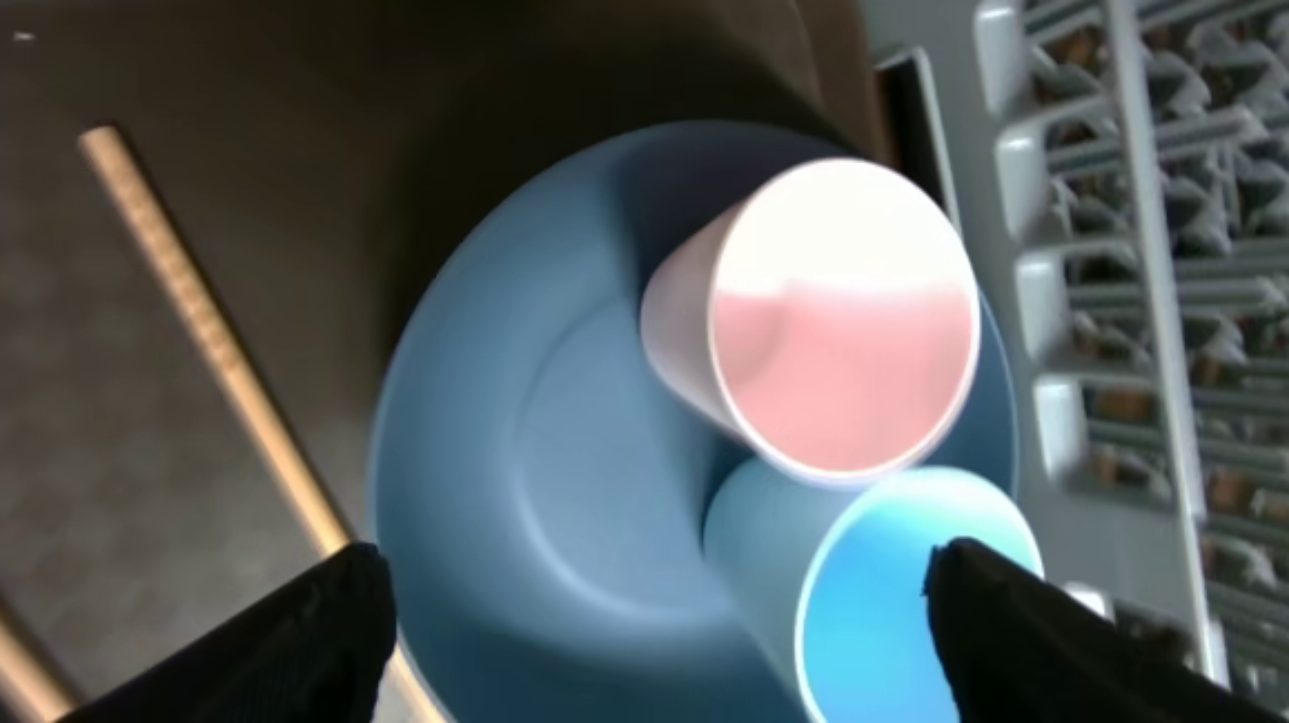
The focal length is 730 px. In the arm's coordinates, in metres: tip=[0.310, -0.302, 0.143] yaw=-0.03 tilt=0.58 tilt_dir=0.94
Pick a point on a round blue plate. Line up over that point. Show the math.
Round blue plate: at (548, 468)
Where the gripper would land: (497, 436)
Offset right in the picture ~ 0.017 m
Offset up in the picture ~ -0.011 m
Picture right, in the arm's axes = (cos(yaw), sin(yaw)) = (cos(-0.03), sin(-0.03)) = (1.000, -0.030)
Picture up, in the arm's axes = (-sin(yaw), cos(yaw)) = (0.030, 1.000)
Move = offset right * picture right + offset up * picture up = 0.017 * (1.000, -0.030) + (-0.011) * (0.030, 1.000) = (0.017, -0.012) m
New position = tip + move = (0.310, -0.302) + (0.017, -0.012) = (0.327, -0.314) m
Distance to move = sqrt(0.017**2 + (-0.012)**2) = 0.021 m
Lined up before the move (within 0.02 m)? 0.021 >= 0.02, so no
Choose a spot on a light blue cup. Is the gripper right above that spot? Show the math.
Light blue cup: at (815, 552)
Where the gripper would land: (497, 436)
Offset right in the picture ~ 0.063 m
Offset up in the picture ~ -0.019 m
Picture right, in the arm's axes = (cos(yaw), sin(yaw)) = (cos(-0.03), sin(-0.03)) = (1.000, -0.030)
Picture up, in the arm's axes = (-sin(yaw), cos(yaw)) = (0.030, 1.000)
Move = offset right * picture right + offset up * picture up = 0.063 * (1.000, -0.030) + (-0.019) * (0.030, 1.000) = (0.062, -0.021) m
New position = tip + move = (0.310, -0.302) + (0.062, -0.021) = (0.372, -0.323) m
Distance to move = sqrt(0.062**2 + (-0.021)**2) = 0.065 m
Lined up (within 0.02 m)? 0.065 >= 0.02, so no
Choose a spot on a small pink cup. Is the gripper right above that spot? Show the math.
Small pink cup: at (864, 397)
Where the gripper would land: (497, 436)
Offset right in the picture ~ 0.084 m
Offset up in the picture ~ 0.017 m
Picture right, in the arm's axes = (cos(yaw), sin(yaw)) = (cos(-0.03), sin(-0.03)) = (1.000, -0.030)
Picture up, in the arm's axes = (-sin(yaw), cos(yaw)) = (0.030, 1.000)
Move = offset right * picture right + offset up * picture up = 0.084 * (1.000, -0.030) + 0.017 * (0.030, 1.000) = (0.085, 0.014) m
New position = tip + move = (0.310, -0.302) + (0.085, 0.014) = (0.395, -0.288) m
Distance to move = sqrt(0.085**2 + 0.014**2) = 0.086 m
Lined up (within 0.02 m)? 0.086 >= 0.02, so no
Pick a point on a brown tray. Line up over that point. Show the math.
Brown tray: at (346, 74)
Where the gripper would land: (497, 436)
Offset right in the picture ~ -0.045 m
Offset up in the picture ~ 0.108 m
Picture right, in the arm's axes = (cos(yaw), sin(yaw)) = (cos(-0.03), sin(-0.03)) = (1.000, -0.030)
Picture up, in the arm's axes = (-sin(yaw), cos(yaw)) = (0.030, 1.000)
Move = offset right * picture right + offset up * picture up = -0.045 * (1.000, -0.030) + 0.108 * (0.030, 1.000) = (-0.042, 0.109) m
New position = tip + move = (0.310, -0.302) + (-0.042, 0.109) = (0.268, -0.193) m
Distance to move = sqrt((-0.042)**2 + 0.109**2) = 0.117 m
Lined up before the move (within 0.02 m)? 0.117 >= 0.02, so no
